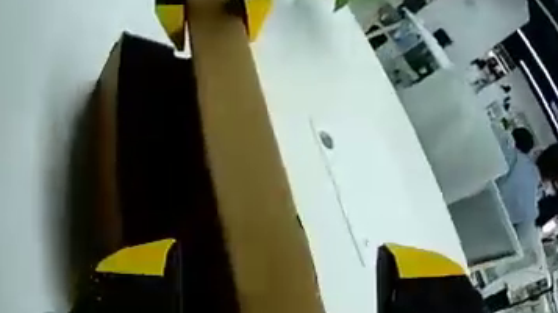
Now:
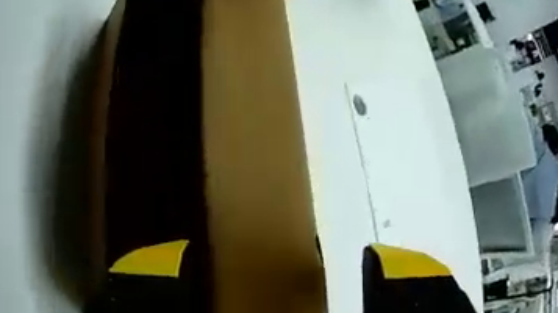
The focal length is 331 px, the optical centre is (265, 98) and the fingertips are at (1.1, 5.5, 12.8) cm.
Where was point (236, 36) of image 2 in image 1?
[222, 85]
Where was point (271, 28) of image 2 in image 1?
[246, 76]
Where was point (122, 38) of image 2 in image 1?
[119, 94]
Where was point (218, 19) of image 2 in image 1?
[205, 71]
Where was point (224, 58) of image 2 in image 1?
[215, 103]
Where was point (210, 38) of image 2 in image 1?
[202, 87]
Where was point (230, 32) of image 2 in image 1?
[217, 81]
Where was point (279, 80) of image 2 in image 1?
[259, 118]
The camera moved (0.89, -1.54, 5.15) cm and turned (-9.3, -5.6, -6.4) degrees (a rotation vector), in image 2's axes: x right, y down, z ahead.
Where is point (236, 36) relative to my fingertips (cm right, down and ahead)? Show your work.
Match in image 1: (222, 85)
Lens distortion: small
Without the rotation = (222, 85) rotated by (9.3, 5.6, 6.4) degrees = (259, 28)
Parallax in x = 259 - 236 = 23 px
Pixels from centre = 259 - 265 = -6 px
Depth = (focal length × move right - pixels from centre × move ahead) / parallax = (331 × 0.89 - (-6) × 5.15) / 23 = (294.59 - (-30.9)) / 23 = 325.49 / 23 = 14.2 cm
Right of the camera = (x - centre x) × depth / focal length = (236 - 265) × 14.2 / 331 = -1.2 cm
Down from the camera = (y - centre y) × depth / focal length = (36 - 98) × 14.2 / 331 = -2.7 cm
From the fingertips = (right, down, depth) - fingertips = (-1.2, -2.7, 14.2) - (1.1, 5.5, 12.8) = (-2.3, -8.2, 1.4) cm
Between the fingers? no
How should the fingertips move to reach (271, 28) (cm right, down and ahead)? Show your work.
Match in image 1: (246, 76)
Lens distortion: small
Without the rotation = (246, 76) rotated by (9.3, 5.6, 6.4) degrees = (284, 21)
Parallax in x = 284 - 271 = 13 px
Pixels from centre = 284 - 265 = 19 px
Depth = (focal length × move right - pixels from centre × move ahead) / parallax = (331 × 0.89 - 19 × 5.15) / 13 = (294.59 - 97.85) / 13 = 196.74 / 13 = 15.1 cm
Right of the camera = (x - centre x) × depth / focal length = (271 - 265) × 15.1 / 331 = 0.3 cm
Down from the camera = (y - centre y) × depth / focal length = (28 - 98) × 15.1 / 331 = -3.2 cm
From the fingertips = (right, down, depth) - fingertips = (0.3, -3.2, 15.1) - (1.1, 5.5, 12.8) = (-0.8, -8.7, 2.3) cm
Between the fingers? no
